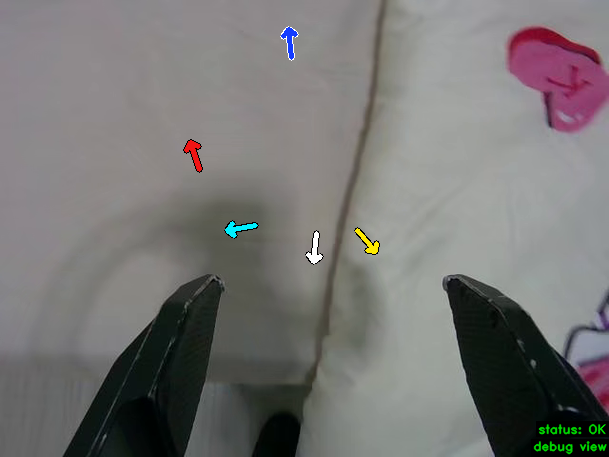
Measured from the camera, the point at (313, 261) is twenty-four centimetres away.
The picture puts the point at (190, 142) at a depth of twenty-four centimetres.
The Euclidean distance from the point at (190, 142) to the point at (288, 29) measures eleven centimetres.
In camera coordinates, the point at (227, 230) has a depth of twenty-three centimetres.
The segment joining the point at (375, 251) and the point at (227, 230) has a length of nine centimetres.
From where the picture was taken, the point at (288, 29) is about twenty-seven centimetres away.
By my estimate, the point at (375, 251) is twenty-four centimetres from the camera.
